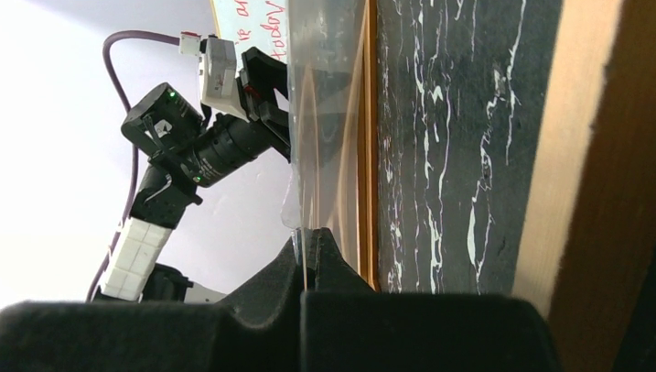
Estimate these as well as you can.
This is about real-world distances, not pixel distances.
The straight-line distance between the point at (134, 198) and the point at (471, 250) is 0.425 meters.
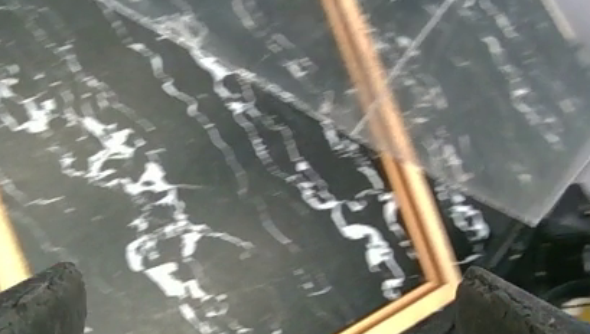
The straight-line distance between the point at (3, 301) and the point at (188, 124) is 0.346 meters.
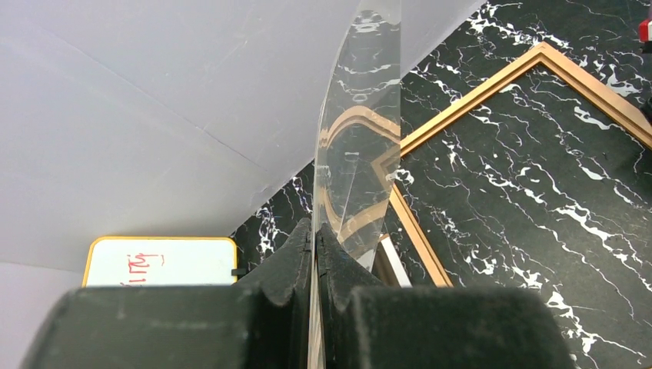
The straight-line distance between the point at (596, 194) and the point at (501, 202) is 0.110 meters.
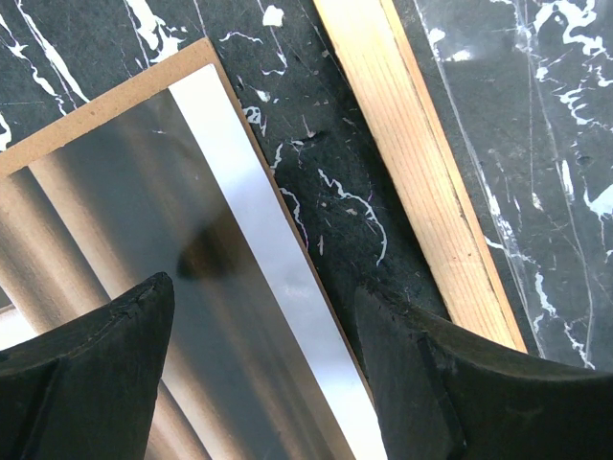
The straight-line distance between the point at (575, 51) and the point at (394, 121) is 0.057 meters.
